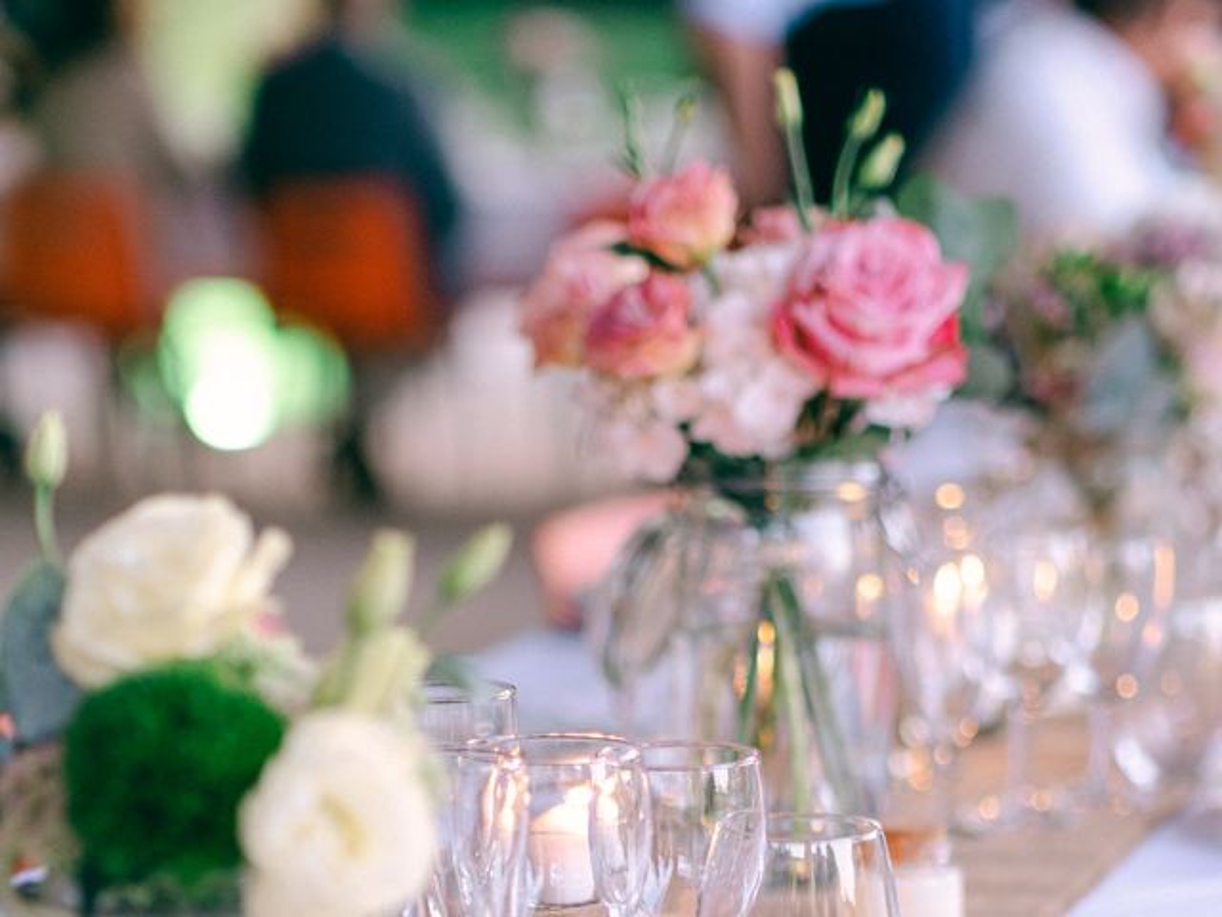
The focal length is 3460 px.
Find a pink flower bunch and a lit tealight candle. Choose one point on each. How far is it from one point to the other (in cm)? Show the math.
Pink flower bunch: pixel (747, 323), depth ≈ 147.9 cm
Lit tealight candle: pixel (564, 851), depth ≈ 124.6 cm
Gap across the image ≈ 21.3 cm
Depth gap = 147.9 - 124.6 = 23.3 cm
Distance = √(gap across the image² + depth gap²) = √(21.3² + 23.3²) = 31.6 cm
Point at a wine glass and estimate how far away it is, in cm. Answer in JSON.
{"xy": [1037, 644], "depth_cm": 169.5}
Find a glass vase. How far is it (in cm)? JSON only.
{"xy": [768, 627], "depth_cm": 152.5}
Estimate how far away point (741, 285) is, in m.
1.492
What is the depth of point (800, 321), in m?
1.455
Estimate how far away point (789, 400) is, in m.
1.473
